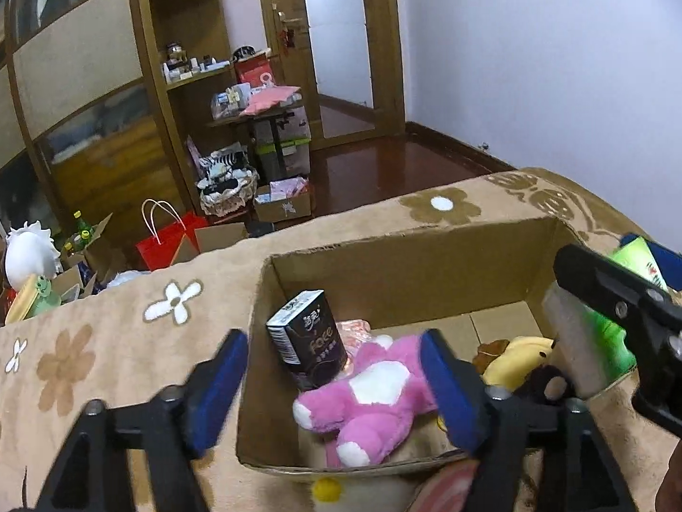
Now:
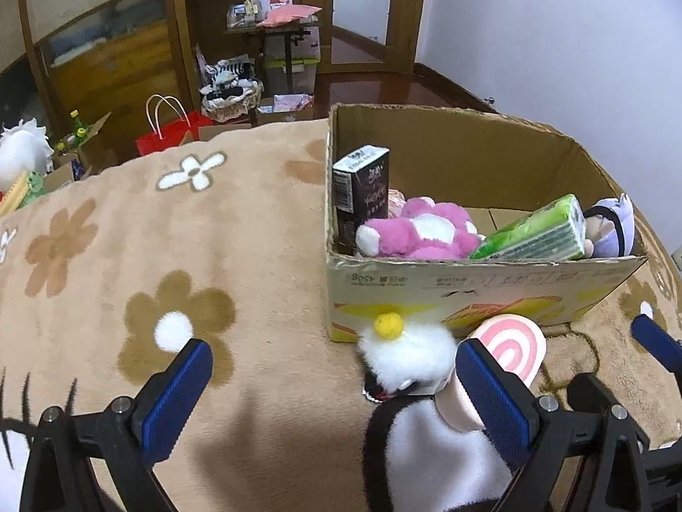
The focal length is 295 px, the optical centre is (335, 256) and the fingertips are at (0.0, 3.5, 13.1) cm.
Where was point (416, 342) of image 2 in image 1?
[359, 500]
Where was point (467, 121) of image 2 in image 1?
[421, 239]
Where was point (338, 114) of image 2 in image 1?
[274, 265]
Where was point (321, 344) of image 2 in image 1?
[286, 485]
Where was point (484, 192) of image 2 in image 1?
[458, 298]
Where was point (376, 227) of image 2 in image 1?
[307, 403]
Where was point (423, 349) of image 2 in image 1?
[364, 508]
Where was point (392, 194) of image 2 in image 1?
[353, 326]
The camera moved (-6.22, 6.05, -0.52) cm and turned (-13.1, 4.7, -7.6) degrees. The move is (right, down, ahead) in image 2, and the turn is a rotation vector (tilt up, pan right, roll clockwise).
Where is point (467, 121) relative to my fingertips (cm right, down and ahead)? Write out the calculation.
In image 1: (421, 239)
Lens distortion: too large to triangulate
Depth ~ 20.7 cm
Right of the camera ~ 11.0 cm
Down from the camera ~ -11.2 cm
From the fingertips = (right, down, depth) - fingertips = (11.0, -11.2, 20.7) - (0.0, 3.5, 13.1) = (11.0, -14.7, 7.6) cm
Is that point where the fingertips would close? no
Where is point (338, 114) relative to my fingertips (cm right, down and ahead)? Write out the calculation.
In image 1: (274, 265)
Lens distortion: small
Without the rotation = (274, 265) rotated by (13.1, -4.7, 7.6) degrees = (250, 186)
Parallax in x = 250 - 338 = -88 px
Pixels from centre = 250 - 335 = -85 px
Depth = (focal length * move right - pixels from centre * move ahead) / parallax = (295 * (-6.22) - (-85) * (-0.52)) / (-88) = (-1834.9 - 44.2) / (-88) = -1879.1 / (-88) = 21.4 cm
Right of the camera ~ 0.3 cm
Down from the camera ~ -11.2 cm
From the fingertips = (right, down, depth) - fingertips = (0.3, -11.2, 21.4) - (0.0, 3.5, 13.1) = (0.3, -14.7, 8.3) cm
Is that point where the fingertips would close? no
